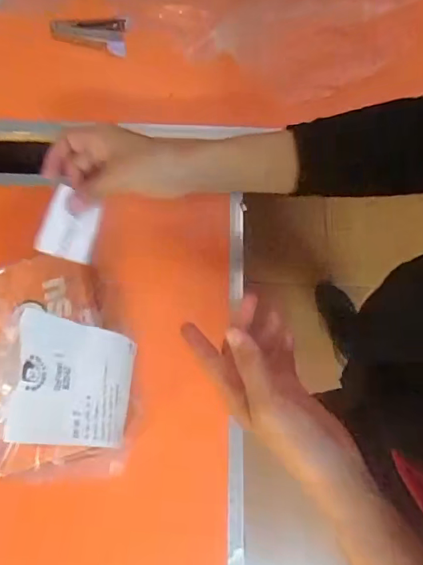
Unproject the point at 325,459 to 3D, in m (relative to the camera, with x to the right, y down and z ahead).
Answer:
(0.067, 0.104, 0.300)

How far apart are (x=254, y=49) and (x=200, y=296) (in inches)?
13.19

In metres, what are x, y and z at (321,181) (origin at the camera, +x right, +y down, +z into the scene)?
(0.093, -0.089, 0.387)

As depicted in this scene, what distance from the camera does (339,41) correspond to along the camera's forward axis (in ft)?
1.485

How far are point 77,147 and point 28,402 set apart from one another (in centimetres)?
20.0

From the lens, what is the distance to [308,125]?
0.367 meters

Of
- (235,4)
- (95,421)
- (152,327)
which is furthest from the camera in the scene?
(152,327)

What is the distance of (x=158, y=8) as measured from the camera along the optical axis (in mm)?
471

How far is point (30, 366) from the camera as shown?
0.917ft

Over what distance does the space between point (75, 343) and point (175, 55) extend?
1.127ft

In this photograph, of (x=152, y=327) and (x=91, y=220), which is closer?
(x=91, y=220)

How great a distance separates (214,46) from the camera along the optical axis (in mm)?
459

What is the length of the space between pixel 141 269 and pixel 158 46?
0.952 ft

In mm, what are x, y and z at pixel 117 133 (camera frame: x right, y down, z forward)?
(-77, -122, 341)

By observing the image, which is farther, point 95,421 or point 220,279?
point 220,279

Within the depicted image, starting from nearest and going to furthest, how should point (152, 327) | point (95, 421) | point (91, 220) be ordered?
1. point (95, 421)
2. point (91, 220)
3. point (152, 327)

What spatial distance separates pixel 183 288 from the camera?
638 mm

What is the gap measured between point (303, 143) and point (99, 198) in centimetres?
17.7

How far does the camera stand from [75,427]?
0.972 ft

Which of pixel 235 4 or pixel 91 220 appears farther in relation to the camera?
pixel 235 4

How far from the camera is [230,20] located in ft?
1.477

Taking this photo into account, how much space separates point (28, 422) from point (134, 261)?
0.354 metres

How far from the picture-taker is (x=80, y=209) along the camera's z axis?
0.347 m
